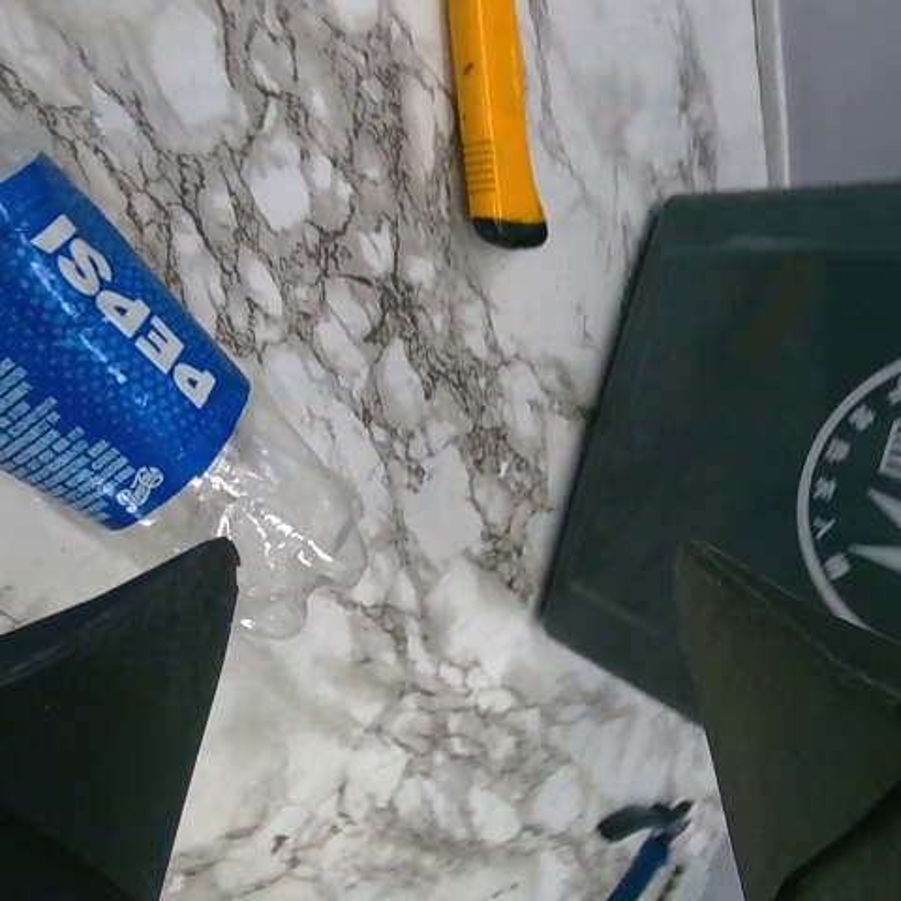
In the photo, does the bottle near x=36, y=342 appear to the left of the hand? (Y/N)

Y

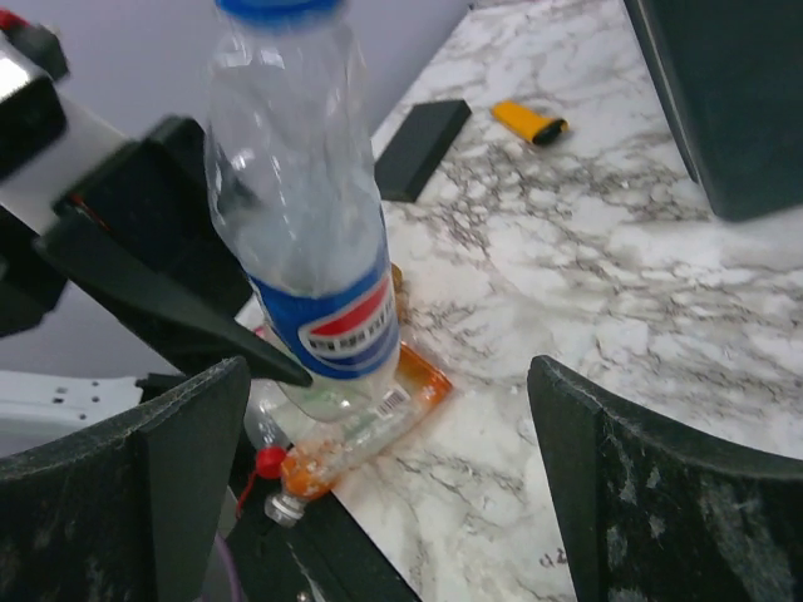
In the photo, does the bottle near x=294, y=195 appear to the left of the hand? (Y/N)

Y

